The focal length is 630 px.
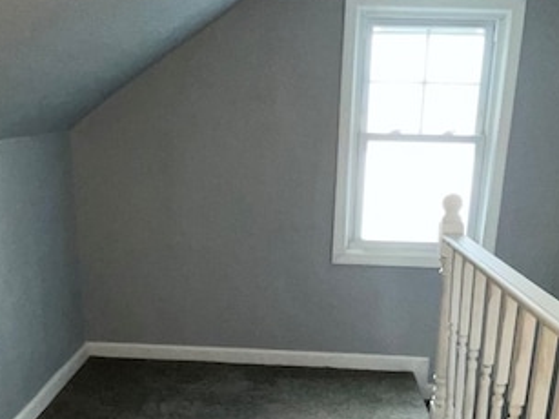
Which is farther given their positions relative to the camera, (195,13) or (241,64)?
(241,64)

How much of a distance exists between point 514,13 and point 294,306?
1811 millimetres

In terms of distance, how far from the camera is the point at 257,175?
3.34 meters

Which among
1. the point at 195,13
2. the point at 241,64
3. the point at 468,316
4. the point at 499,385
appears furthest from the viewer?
the point at 241,64

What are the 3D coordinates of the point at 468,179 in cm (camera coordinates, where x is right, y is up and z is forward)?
(100, 15, 339)

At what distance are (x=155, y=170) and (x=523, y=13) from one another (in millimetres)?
1961

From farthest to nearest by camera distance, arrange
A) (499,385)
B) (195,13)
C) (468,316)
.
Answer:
(195,13)
(468,316)
(499,385)

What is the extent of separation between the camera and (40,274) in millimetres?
2925

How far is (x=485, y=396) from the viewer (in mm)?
1667

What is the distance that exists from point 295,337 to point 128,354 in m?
0.95

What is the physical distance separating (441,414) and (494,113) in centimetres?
169

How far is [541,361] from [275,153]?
2.21 metres

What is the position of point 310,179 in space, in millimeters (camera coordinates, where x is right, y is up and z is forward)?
(161, 145, 3335)

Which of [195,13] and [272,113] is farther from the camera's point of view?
[272,113]

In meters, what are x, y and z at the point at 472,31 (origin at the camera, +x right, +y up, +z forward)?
(0.96, 0.87, 3.31)

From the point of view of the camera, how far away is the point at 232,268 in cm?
342

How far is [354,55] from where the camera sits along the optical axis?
10.6 feet

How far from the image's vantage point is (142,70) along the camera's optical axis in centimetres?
323

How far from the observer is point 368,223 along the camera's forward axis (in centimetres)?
347

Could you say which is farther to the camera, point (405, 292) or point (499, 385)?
point (405, 292)

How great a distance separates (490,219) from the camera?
330cm

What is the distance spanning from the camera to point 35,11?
1.64 metres

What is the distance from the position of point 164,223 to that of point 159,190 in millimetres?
175
